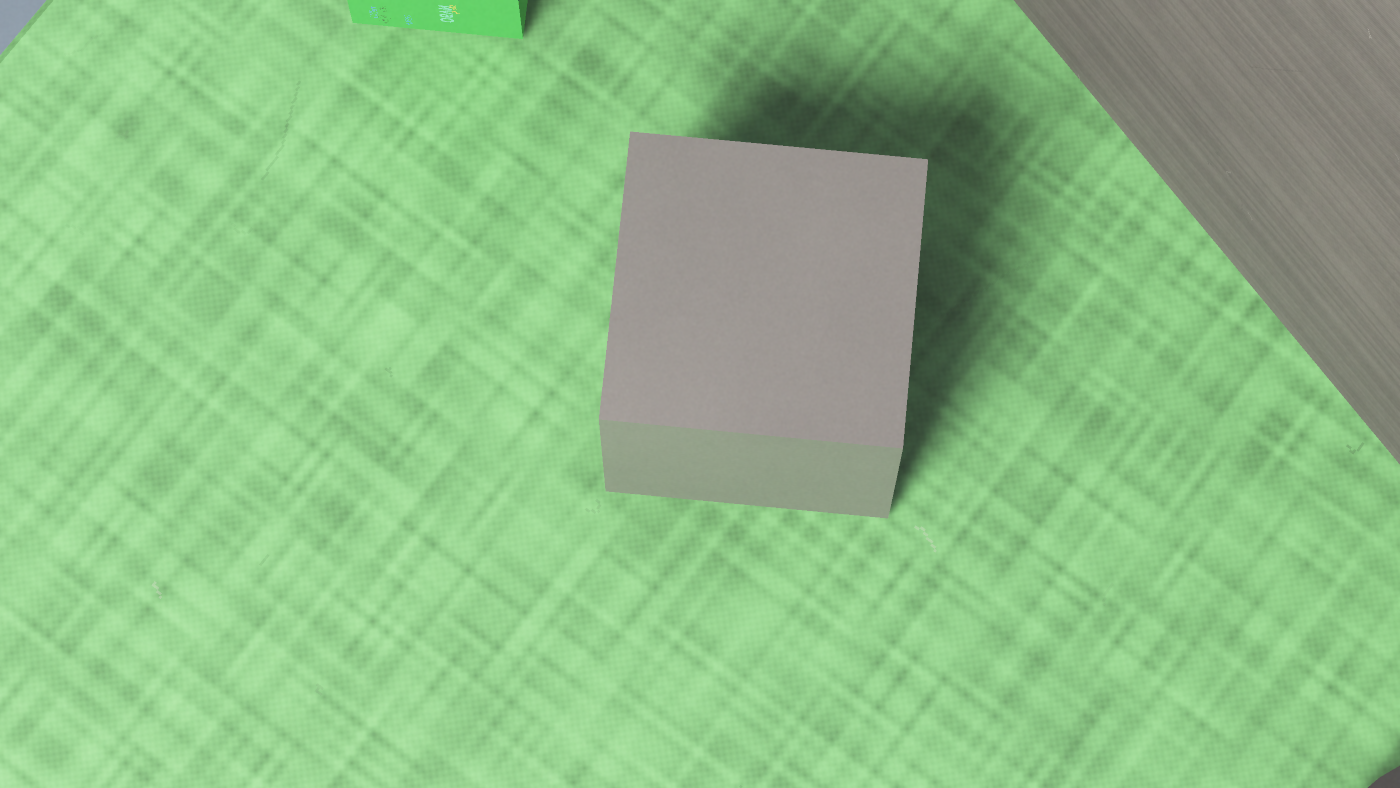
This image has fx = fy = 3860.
the block at <761, 324> depth estimate = 75 centimetres.
the spot at <1327, 216> depth estimate = 74 centimetres.
the spot at <992, 649> depth estimate = 79 centimetres.
the spot at <706, 356> depth estimate = 75 centimetres.
the spot at <1308, 529> depth estimate = 80 centimetres.
the spot at <959, 737> depth estimate = 79 centimetres.
sensor-to-spot at <628, 41> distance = 83 centimetres.
distance camera to the spot at <1162, 695> = 79 centimetres.
